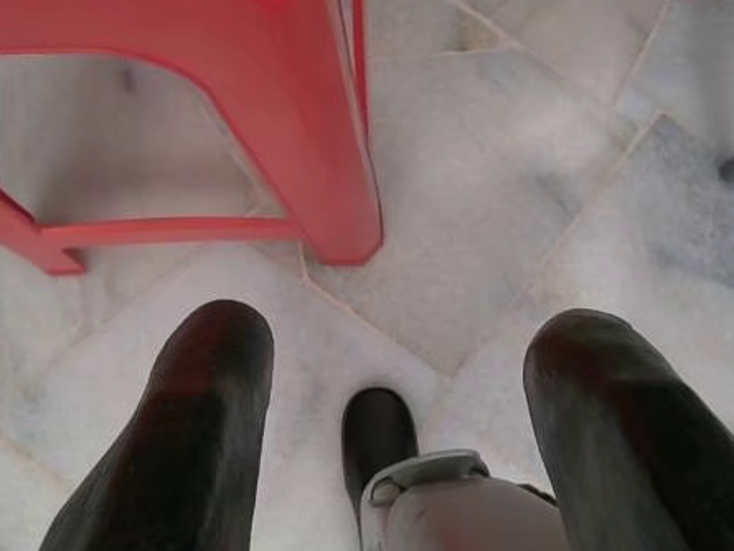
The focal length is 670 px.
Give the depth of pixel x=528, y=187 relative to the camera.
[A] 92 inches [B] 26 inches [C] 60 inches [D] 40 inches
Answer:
B
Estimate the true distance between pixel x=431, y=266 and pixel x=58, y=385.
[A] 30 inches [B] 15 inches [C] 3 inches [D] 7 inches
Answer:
B
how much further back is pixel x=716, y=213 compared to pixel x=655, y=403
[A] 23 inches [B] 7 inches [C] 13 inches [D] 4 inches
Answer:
A
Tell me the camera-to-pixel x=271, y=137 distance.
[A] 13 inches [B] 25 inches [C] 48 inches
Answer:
A
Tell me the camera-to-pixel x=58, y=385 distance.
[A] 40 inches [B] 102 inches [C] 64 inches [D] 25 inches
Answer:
D
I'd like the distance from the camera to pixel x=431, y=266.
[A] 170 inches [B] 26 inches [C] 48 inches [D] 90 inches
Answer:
B
